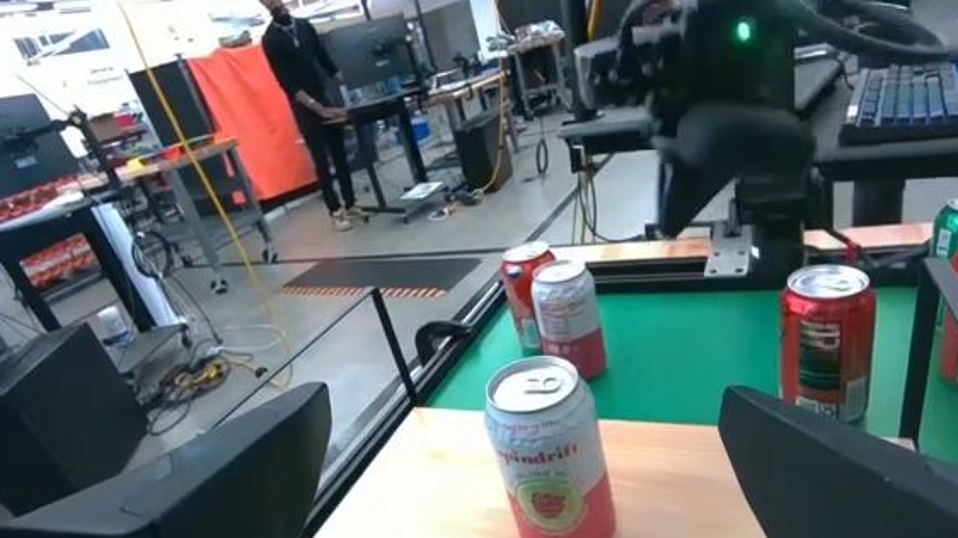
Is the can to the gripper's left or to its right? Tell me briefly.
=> Right.
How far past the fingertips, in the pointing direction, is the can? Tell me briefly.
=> Approx. 17.0 centimetres.
